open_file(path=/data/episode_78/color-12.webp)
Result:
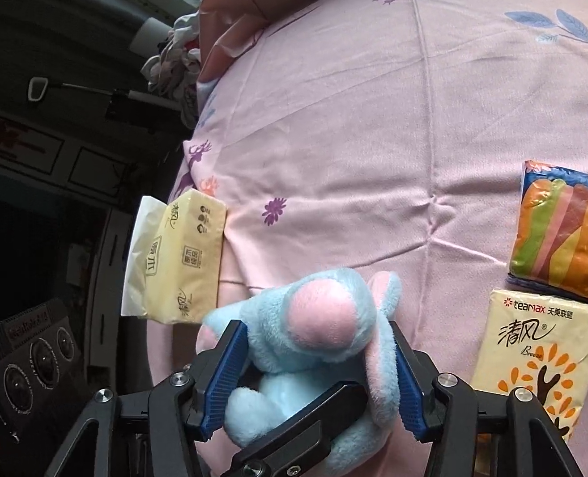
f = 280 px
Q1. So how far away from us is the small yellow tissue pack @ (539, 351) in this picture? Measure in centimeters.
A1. 5.9 cm.

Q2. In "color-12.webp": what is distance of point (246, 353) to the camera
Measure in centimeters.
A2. 10.5 cm.

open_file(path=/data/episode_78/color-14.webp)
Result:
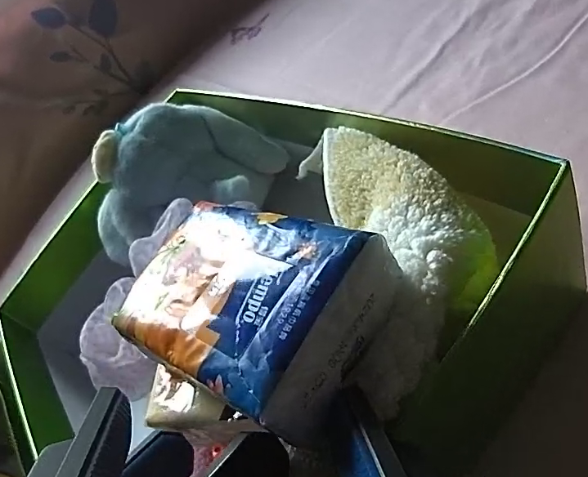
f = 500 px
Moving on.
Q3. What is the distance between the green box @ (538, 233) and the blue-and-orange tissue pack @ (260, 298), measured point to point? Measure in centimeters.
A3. 7.6 cm.

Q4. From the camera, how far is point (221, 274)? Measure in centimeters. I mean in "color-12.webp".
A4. 23.8 cm.

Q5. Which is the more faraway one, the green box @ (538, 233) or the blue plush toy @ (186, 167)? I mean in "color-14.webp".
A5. The blue plush toy.

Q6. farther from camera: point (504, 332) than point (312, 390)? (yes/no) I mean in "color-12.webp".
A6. No.

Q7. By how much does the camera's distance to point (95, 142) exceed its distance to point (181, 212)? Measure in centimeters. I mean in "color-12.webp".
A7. 140.0 cm.

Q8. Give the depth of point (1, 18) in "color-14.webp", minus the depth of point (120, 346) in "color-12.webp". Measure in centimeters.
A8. -107.8 cm.

